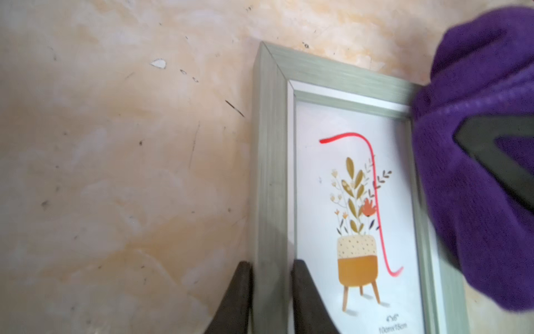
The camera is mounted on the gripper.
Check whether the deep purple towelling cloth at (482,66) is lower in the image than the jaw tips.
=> no
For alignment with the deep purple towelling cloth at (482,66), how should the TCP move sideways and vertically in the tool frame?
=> right 10.8 cm / up 8.7 cm
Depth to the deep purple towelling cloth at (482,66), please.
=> 9.4 cm
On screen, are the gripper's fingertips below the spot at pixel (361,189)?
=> yes
